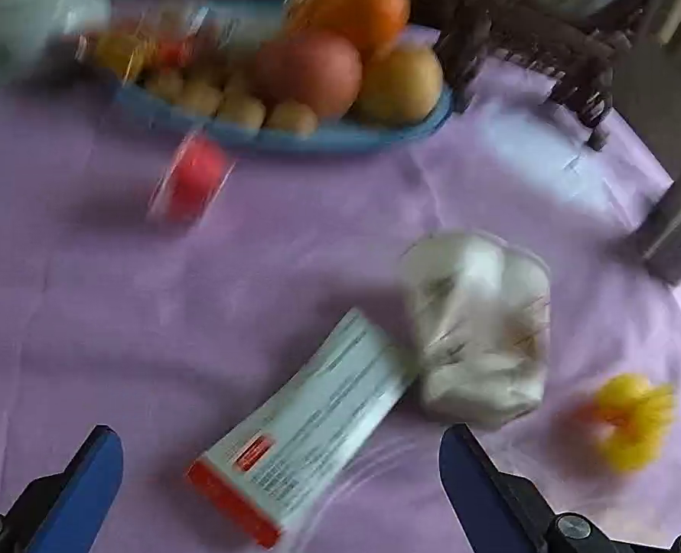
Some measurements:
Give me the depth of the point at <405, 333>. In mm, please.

250 millimetres

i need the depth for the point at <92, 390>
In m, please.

0.18 metres

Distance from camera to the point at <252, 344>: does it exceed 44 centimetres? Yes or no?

No

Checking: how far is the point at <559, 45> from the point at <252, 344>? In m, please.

0.47 metres

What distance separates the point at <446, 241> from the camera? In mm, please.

236 millimetres

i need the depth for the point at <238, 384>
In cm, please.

21 centimetres

